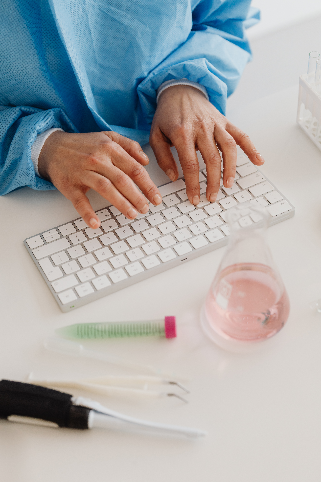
d(the white computer keyboard located at x=146, y=237, the glass erlenmeyer flask located at x=245, y=285)	137 millimetres.
the keyboard key located at x=51, y=248 depth	663 millimetres.
the glass erlenmeyer flask located at x=245, y=285 depth value	571 millimetres.
the white knit cuff located at x=180, y=83 distance from the keyboard key located at x=51, y=248	291 millimetres.
